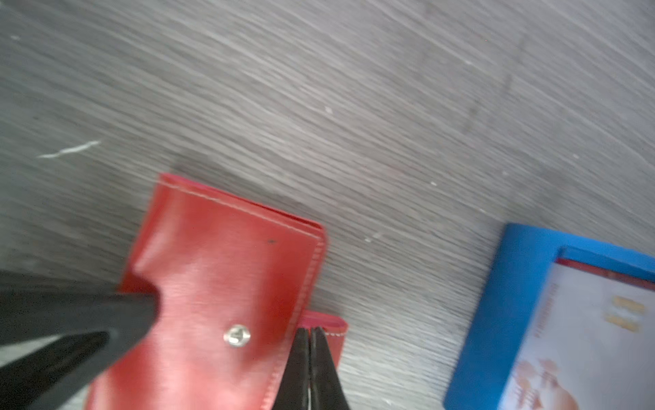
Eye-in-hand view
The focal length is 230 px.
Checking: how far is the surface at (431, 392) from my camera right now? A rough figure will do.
12 centimeters

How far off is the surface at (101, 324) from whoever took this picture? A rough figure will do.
7 centimeters

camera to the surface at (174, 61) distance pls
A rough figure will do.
10 centimeters

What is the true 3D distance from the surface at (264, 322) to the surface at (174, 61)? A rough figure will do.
11 centimeters

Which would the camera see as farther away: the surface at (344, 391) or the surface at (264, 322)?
The surface at (344, 391)

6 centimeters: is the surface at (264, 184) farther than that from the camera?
Yep

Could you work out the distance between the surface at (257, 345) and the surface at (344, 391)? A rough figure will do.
6 centimeters

